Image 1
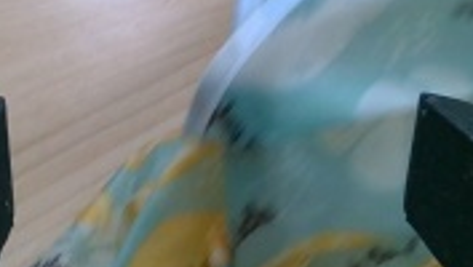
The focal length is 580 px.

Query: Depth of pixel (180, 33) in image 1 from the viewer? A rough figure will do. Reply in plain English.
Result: Roughly 0.29 m.
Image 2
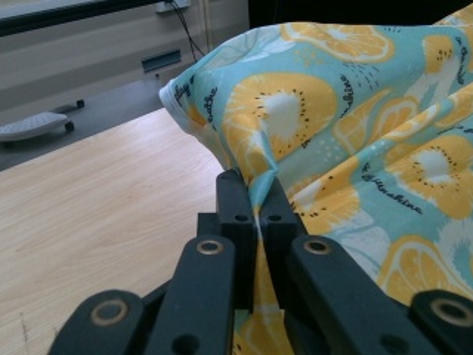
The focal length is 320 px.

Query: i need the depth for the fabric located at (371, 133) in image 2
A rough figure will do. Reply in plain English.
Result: It's 0.17 m away.
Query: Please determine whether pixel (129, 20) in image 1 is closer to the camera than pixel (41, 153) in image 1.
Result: no
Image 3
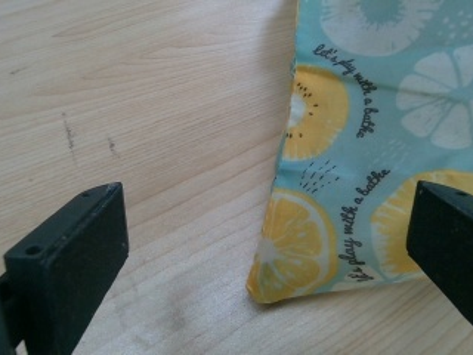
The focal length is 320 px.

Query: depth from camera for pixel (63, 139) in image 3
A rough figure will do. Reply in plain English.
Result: Roughly 0.18 m from the viewpoint.
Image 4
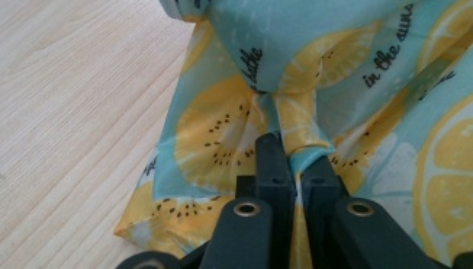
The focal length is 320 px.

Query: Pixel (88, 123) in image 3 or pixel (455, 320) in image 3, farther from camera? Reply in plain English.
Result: Pixel (88, 123) in image 3 is further.
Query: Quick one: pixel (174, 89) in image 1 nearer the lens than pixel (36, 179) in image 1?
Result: no
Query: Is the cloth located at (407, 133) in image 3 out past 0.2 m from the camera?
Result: no
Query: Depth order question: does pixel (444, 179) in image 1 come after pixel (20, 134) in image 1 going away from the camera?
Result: no
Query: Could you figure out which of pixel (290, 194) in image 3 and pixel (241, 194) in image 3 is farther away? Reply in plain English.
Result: That's pixel (241, 194) in image 3.
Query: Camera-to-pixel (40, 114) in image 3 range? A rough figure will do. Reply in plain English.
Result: 0.19 m or so.
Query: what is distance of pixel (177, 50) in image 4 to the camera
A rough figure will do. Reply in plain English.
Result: It's roughly 0.19 m from the lens.
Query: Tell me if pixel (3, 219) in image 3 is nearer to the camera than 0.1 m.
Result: no
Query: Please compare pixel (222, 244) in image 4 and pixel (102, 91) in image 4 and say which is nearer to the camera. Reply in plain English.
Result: Pixel (222, 244) in image 4 is the nearer one.
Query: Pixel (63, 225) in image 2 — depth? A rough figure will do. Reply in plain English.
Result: About 0.34 m.
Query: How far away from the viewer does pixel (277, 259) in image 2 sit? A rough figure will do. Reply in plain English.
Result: 0.08 m.
